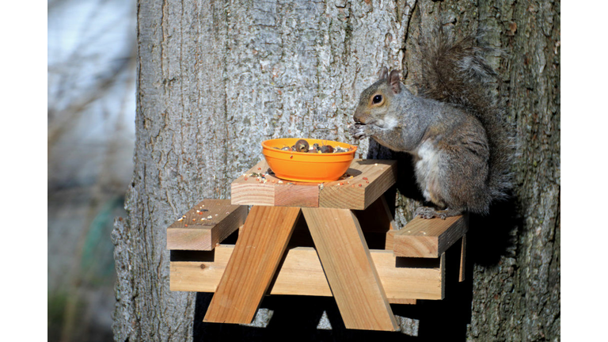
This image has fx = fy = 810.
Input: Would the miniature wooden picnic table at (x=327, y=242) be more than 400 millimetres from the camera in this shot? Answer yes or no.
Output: Yes.
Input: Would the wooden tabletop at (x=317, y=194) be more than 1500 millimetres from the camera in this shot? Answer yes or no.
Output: No.
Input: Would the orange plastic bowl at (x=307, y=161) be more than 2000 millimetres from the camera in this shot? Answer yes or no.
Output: No.
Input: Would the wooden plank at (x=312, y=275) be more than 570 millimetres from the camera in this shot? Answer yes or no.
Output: Yes.
